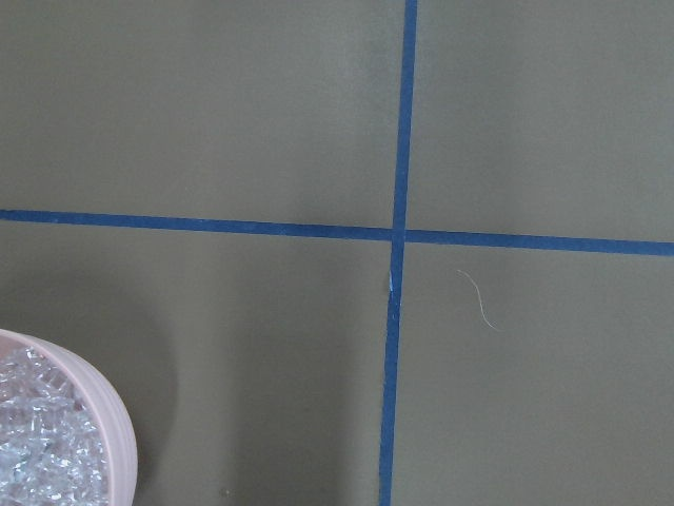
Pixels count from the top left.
### How far is the point at (x=400, y=295) from me, looking through this camera, in cm?
38.0 cm

### What is the distance between the point at (x=379, y=337) and the point at (x=73, y=332), measured point to point, in cm?
25.3 cm

### How far off is the point at (x=409, y=101) from whoever took this picture, in cm?
39.9 cm

### depth of the point at (x=193, y=466)
Answer in cm.
37.9 cm

### how far away is the point at (x=400, y=295) from the point at (x=108, y=292)
Answer in cm.
24.0 cm

### need distance the point at (x=409, y=101) to the point at (x=484, y=464)
Answer in cm.
28.7 cm

